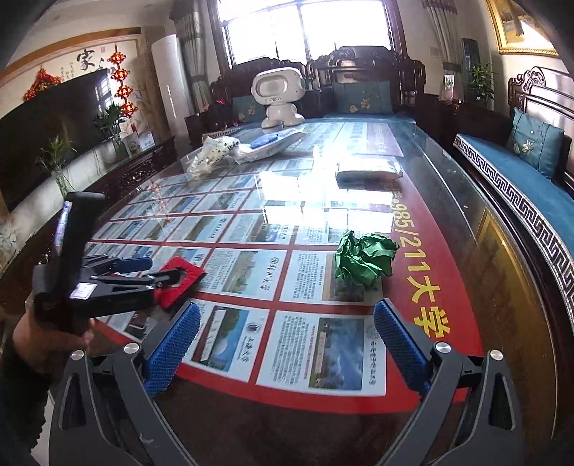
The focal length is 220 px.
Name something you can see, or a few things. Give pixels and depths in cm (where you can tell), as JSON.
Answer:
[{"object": "crumpled green paper ball", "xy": [364, 259], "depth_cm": 19.5}, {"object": "folded white packet", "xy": [370, 170], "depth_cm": 36.0}, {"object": "crumpled white plastic bag", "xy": [213, 153], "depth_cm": 52.3}, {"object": "blue-cushioned wooden bench", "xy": [520, 186]}]

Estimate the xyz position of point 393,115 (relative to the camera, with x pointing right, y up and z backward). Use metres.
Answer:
(0.860, 0.998, -1.397)

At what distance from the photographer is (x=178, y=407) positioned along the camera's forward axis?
12.5 centimetres

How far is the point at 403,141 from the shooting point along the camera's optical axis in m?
0.566

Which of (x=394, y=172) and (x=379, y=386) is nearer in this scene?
(x=379, y=386)

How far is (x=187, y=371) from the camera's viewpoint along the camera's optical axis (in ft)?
0.500

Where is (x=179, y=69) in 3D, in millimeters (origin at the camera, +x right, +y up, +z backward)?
(-1182, 1922, -1679)

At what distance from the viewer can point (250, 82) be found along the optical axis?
180.0cm

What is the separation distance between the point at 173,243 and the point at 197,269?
0.104m

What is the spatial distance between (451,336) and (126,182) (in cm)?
193.3

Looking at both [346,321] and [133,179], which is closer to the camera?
[346,321]

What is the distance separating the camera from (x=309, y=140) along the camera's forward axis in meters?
0.646

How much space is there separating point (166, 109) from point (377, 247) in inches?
108.16

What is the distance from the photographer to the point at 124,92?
4.873ft

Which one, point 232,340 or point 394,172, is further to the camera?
point 394,172

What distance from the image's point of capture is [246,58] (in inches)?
70.58

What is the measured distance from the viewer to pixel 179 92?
1.828 meters

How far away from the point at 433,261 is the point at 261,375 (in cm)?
20.7
